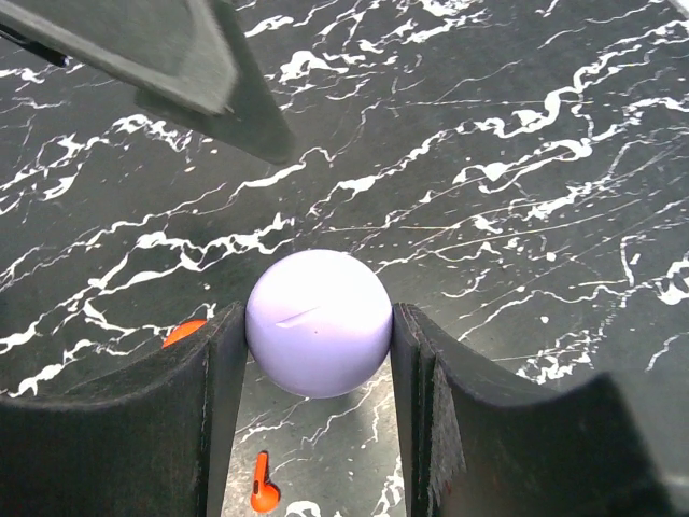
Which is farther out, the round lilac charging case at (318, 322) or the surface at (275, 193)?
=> the surface at (275, 193)
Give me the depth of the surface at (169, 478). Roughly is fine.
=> around 0.08 m
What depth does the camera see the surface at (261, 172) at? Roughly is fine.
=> around 0.33 m
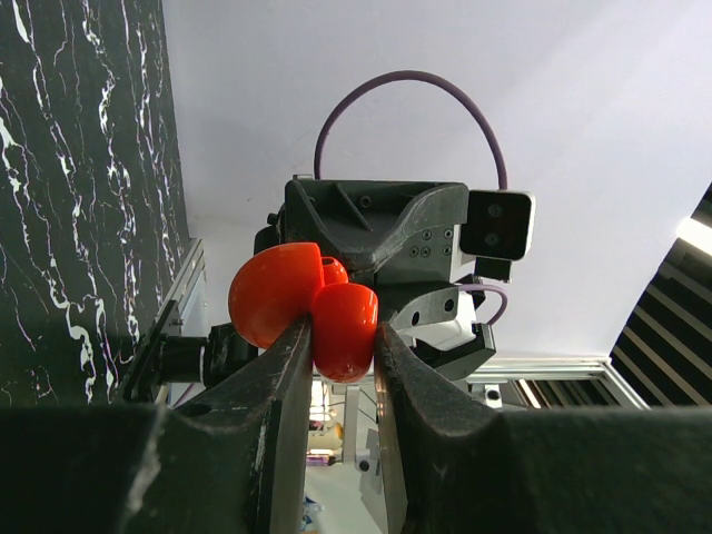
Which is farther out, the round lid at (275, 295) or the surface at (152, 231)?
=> the surface at (152, 231)
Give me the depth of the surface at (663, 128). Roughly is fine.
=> around 0.74 m
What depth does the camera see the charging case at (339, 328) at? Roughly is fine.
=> around 0.13 m
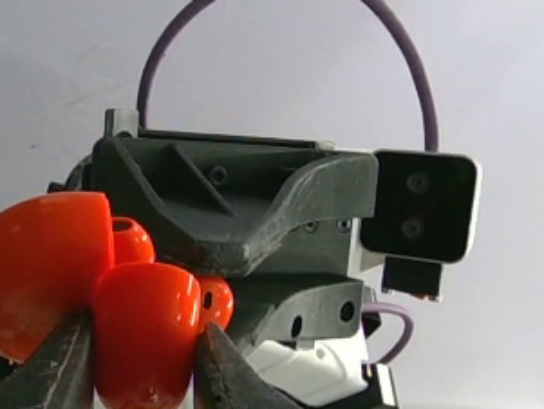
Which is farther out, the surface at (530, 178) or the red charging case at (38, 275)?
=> the surface at (530, 178)
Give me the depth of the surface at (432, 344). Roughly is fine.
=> around 0.98 m
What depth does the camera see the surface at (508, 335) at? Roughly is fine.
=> around 1.00 m
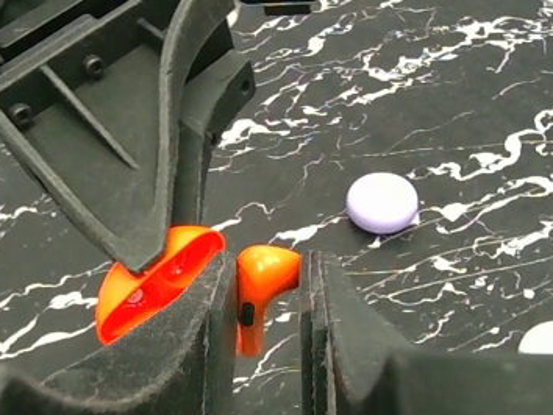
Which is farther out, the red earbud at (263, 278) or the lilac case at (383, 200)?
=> the lilac case
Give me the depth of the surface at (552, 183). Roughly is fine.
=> around 0.44 m
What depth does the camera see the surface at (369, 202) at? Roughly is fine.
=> around 0.42 m
